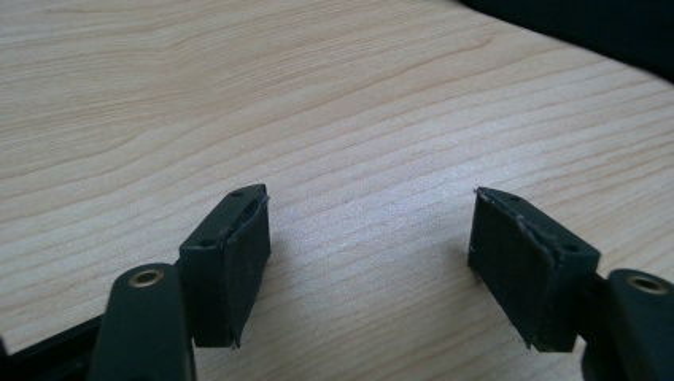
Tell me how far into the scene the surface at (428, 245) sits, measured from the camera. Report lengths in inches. About 4.3 in from the camera.
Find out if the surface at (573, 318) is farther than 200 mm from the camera No.
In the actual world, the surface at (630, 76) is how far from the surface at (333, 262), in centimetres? My estimate is 15.1 cm.
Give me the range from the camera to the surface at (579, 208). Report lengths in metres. 0.115 m from the camera.
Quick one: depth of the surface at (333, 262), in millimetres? Around 105 mm.
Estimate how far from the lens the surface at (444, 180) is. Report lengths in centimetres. 12.0 cm or so.
